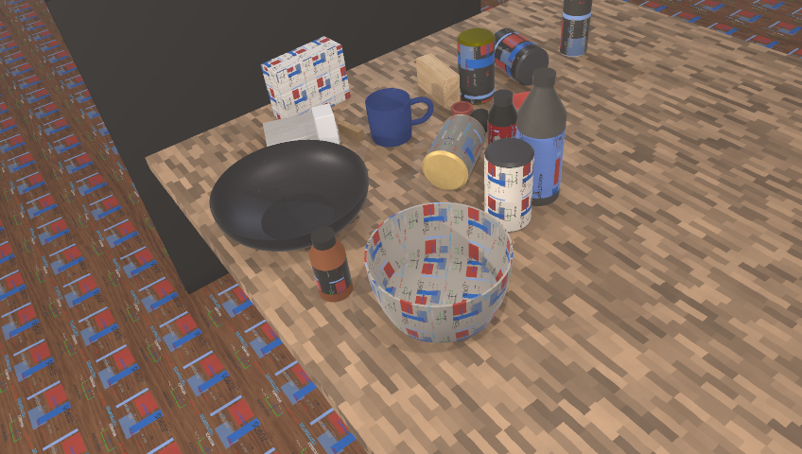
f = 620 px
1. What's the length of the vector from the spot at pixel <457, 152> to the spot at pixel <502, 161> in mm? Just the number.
126
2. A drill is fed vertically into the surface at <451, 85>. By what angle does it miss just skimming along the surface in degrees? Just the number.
0
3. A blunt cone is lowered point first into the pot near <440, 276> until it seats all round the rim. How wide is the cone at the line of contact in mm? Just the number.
174
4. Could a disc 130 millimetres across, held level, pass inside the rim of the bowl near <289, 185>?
yes
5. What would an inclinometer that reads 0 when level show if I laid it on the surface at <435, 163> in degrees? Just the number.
90
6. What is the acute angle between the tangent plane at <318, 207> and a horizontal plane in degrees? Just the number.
0
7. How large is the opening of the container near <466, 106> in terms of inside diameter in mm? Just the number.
31
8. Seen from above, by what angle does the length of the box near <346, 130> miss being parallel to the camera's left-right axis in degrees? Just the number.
42
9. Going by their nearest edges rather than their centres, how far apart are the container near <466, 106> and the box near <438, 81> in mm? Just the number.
19
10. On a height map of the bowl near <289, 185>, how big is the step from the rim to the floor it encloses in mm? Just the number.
60
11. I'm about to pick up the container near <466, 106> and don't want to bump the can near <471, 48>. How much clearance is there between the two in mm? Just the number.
16
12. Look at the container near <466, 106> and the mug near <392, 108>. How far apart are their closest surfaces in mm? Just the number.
42
